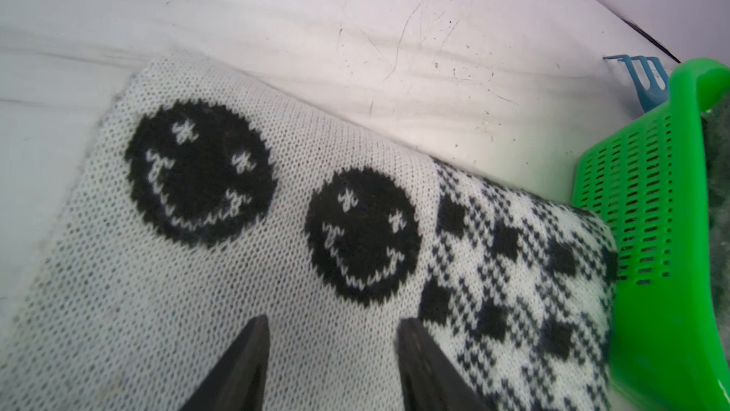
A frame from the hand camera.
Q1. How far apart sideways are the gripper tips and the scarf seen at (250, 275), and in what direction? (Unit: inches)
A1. Left: 1.6 inches.

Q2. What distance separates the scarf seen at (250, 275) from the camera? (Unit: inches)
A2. Approximately 4.7 inches.

